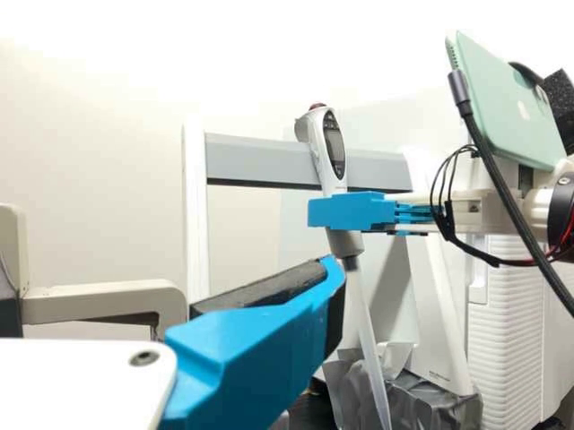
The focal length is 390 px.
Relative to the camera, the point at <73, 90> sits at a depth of 101.4 centimetres.
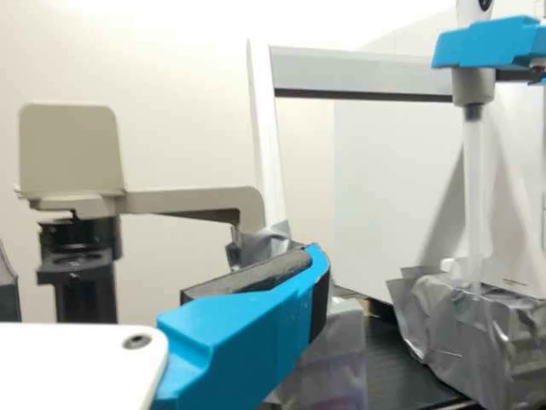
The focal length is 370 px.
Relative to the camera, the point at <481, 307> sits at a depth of 39.9 centimetres.
